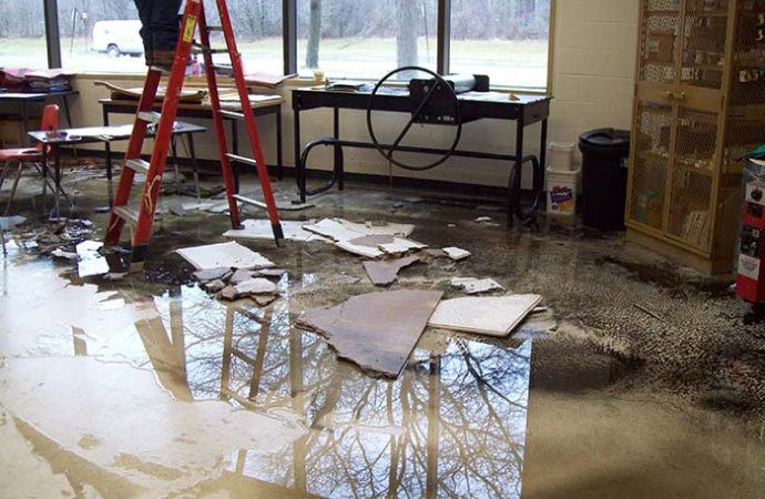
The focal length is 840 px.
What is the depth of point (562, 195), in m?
6.125
